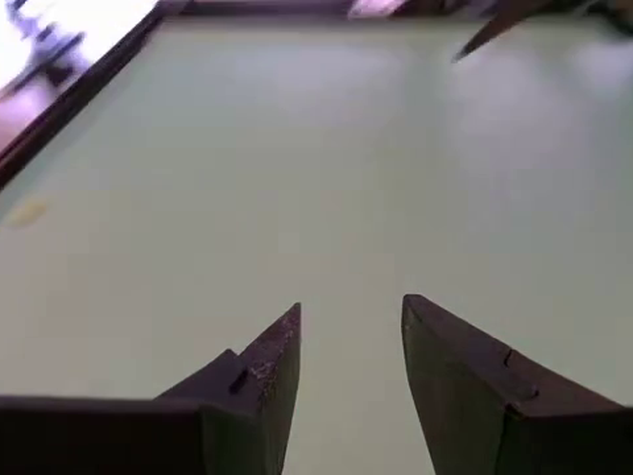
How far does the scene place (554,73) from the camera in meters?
0.407

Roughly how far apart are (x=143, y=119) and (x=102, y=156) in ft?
0.200

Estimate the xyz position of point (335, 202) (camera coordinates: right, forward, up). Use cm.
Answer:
(1.4, 33.0, 2.7)

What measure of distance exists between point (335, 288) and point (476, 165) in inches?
6.14

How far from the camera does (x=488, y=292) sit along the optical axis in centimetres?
26.7

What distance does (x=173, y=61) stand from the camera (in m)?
0.509

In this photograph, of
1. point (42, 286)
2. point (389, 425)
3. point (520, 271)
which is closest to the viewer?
point (389, 425)

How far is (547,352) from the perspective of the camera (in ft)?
0.782

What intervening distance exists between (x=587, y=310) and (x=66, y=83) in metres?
0.559

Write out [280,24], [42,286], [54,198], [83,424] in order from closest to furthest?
[83,424] < [42,286] < [54,198] < [280,24]

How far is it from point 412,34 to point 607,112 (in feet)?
0.716

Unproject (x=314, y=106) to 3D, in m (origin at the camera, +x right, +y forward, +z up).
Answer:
(-0.002, 0.415, 0.127)

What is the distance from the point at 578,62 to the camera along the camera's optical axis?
1.357 feet

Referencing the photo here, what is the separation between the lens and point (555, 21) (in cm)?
46.9

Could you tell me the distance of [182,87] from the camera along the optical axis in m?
0.465

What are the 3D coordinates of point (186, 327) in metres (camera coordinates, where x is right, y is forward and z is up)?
(-0.084, 0.272, -0.058)

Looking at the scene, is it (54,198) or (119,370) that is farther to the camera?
(54,198)

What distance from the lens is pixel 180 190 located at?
1.177 ft

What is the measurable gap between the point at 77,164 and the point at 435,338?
1.362ft

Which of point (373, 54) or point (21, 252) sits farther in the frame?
point (373, 54)

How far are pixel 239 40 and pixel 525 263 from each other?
1.393 feet

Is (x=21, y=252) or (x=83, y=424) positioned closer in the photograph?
(x=83, y=424)

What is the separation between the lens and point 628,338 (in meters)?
0.239
